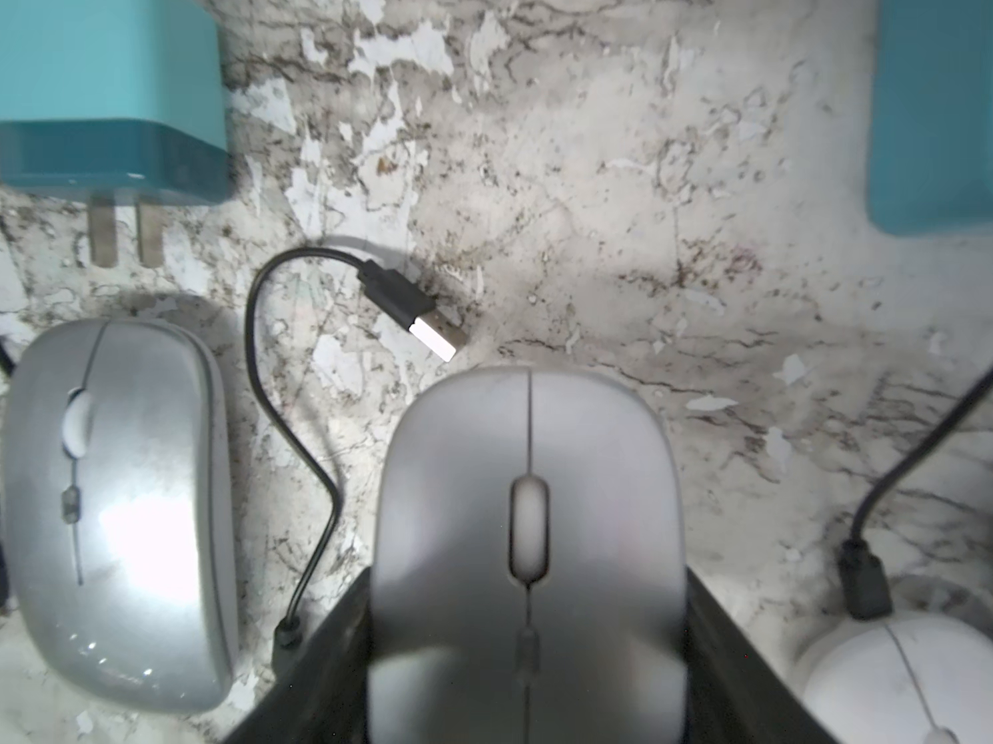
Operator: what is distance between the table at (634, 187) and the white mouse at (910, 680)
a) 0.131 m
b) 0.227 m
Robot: a) 0.131 m
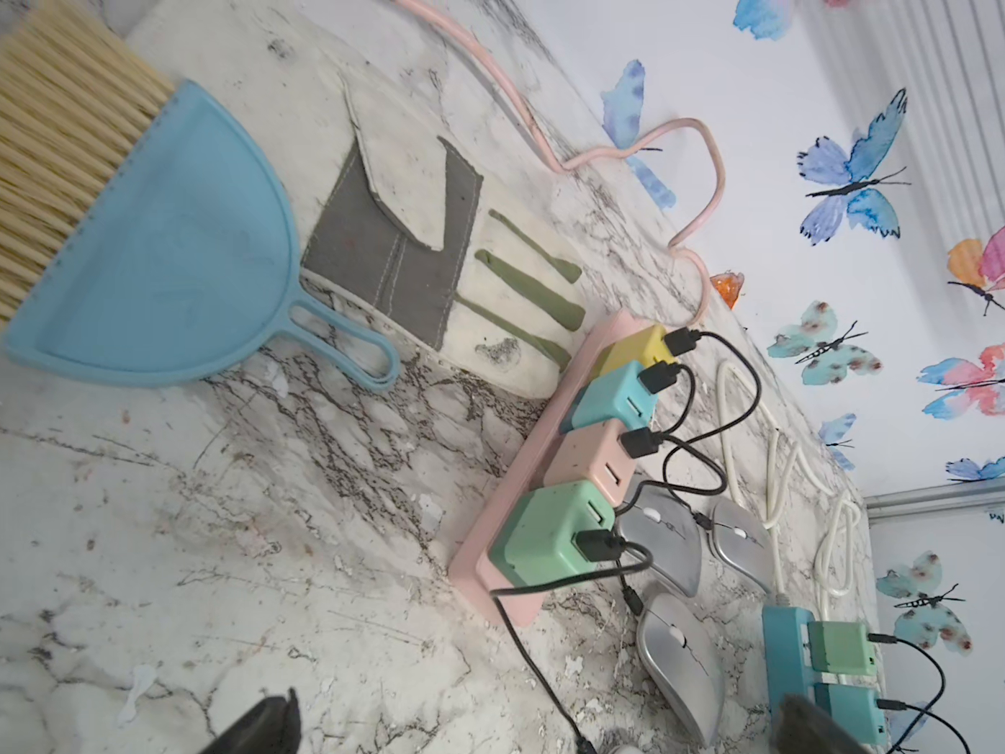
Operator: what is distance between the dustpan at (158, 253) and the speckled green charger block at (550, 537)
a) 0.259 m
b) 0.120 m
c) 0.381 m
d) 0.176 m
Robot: d) 0.176 m
